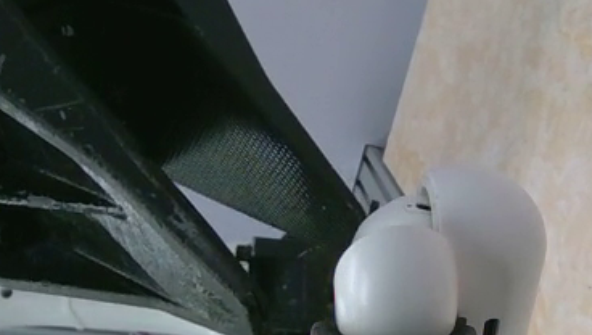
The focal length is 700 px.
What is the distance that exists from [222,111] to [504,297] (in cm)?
7.4

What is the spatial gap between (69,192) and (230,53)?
0.04m

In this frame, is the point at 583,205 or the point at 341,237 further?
the point at 583,205

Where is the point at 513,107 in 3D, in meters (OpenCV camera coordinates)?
(0.152, -0.043, 0.474)

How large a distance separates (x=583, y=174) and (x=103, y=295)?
0.971 ft

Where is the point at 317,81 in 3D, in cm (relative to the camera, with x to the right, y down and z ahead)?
(2.7, -9.2, 77.8)

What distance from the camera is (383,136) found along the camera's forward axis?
810 mm

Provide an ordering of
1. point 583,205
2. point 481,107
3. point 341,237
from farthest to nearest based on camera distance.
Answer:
point 481,107, point 583,205, point 341,237

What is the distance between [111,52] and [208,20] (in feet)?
0.08

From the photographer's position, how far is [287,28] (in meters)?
0.75

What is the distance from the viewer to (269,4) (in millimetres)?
742

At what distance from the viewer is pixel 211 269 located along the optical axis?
0.14 m

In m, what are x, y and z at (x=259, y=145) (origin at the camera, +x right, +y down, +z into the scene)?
(-0.007, -0.004, 0.159)

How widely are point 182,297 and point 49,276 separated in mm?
39

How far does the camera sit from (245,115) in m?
0.16

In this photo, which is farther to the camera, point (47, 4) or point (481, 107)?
point (481, 107)

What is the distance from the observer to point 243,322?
0.14m

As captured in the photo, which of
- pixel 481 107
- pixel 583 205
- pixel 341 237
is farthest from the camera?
pixel 481 107

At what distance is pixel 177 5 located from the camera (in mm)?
158

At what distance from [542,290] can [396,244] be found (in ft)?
0.99

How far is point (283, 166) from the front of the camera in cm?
15.7

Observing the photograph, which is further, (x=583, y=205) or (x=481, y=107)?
(x=481, y=107)

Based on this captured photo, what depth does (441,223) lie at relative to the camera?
0.444 ft
